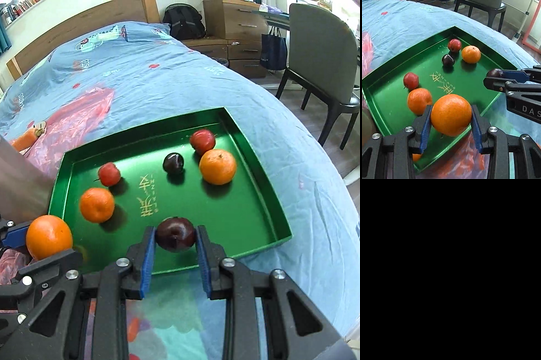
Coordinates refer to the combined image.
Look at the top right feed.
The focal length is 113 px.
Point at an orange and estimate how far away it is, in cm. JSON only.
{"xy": [451, 114], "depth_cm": 9.0}
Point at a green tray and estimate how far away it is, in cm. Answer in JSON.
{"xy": [486, 54], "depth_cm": 28.5}
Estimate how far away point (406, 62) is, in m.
0.262
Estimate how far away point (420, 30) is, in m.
0.334
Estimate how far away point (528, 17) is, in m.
0.989
